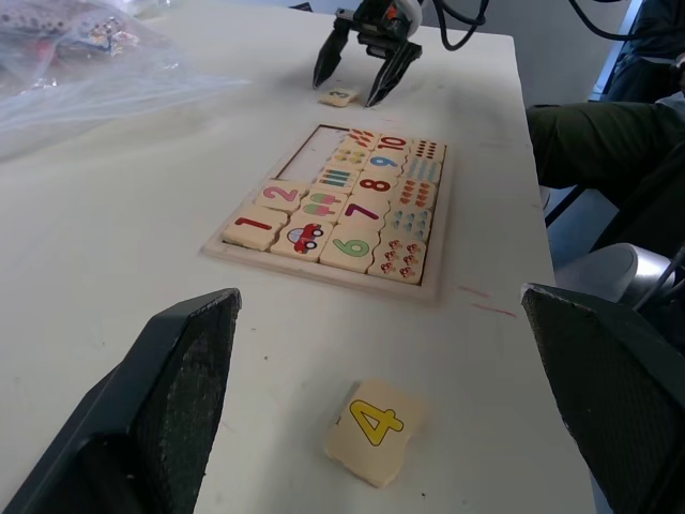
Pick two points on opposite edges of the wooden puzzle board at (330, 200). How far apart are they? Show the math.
True span ≈ 13.0 cm
Endpoints: (257, 186), (446, 223)
Apparent span = √((446 - 257)² + (223 - 186)²) = 193 px
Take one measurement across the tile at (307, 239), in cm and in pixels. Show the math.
True span ≈ 2.7 cm
Endpoints: (280, 233), (325, 243)
Apparent span = √((325 - 280)² + (243 - 233)²) = 46 px
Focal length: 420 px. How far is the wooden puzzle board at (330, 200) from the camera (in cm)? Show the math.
Distance from the camera = focal length × true span / apparent span = 420 × 13.0 / 193 = 28.3 cm
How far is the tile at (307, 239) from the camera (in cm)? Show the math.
Distance from the camera = focal length × true span / apparent span = 420 × 2.7 / 46 = 24.7 cm
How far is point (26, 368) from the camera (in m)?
0.170
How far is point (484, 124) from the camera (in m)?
0.414
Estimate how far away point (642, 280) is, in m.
0.421
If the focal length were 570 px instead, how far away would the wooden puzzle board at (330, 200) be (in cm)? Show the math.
Distance from the camera = focal length × true span / apparent span = 570 × 13.0 / 193 = 38.4 cm
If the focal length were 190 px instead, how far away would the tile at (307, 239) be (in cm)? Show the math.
Distance from the camera = focal length × true span / apparent span = 190 × 2.7 / 46 = 11.2 cm
